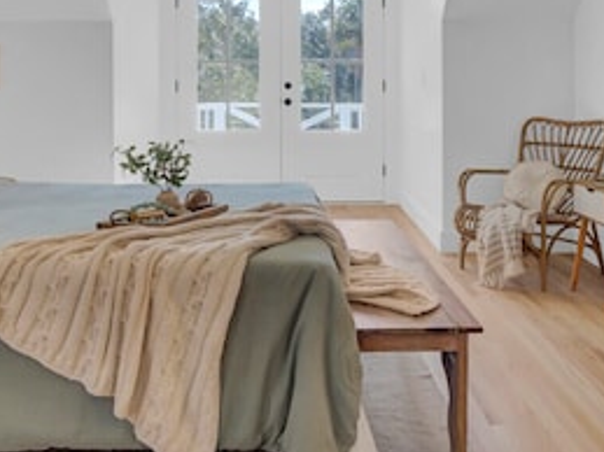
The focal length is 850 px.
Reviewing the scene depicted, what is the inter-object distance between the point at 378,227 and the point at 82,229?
3.31 m

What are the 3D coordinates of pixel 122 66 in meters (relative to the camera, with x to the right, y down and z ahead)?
(-1.20, -1.07, 5.56)

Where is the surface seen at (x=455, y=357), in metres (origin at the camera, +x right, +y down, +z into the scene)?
(0.43, 0.36, 2.46)

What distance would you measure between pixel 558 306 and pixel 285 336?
2231mm

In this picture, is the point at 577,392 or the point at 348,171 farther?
the point at 348,171

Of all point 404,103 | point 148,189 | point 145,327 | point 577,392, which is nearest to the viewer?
point 145,327

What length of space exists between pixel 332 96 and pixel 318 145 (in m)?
0.43

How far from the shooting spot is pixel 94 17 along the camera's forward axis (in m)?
5.23

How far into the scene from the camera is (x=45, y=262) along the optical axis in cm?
238

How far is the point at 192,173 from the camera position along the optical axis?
7.21 m

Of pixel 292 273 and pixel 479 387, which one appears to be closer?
pixel 292 273

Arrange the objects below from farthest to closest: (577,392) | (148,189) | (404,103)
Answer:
1. (404,103)
2. (148,189)
3. (577,392)

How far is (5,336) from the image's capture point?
2331 millimetres

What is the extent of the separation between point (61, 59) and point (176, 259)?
132 inches

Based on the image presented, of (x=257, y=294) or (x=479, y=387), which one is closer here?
(x=257, y=294)

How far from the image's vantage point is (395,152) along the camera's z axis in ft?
23.4

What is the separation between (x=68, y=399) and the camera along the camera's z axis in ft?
7.88

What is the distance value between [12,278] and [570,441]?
1.73 metres

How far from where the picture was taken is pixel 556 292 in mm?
4438

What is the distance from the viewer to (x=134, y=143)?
6.02m

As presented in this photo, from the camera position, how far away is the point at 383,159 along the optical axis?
720 cm

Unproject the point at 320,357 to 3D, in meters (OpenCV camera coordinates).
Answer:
(0.05, 0.34, 2.32)

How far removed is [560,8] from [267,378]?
368 cm
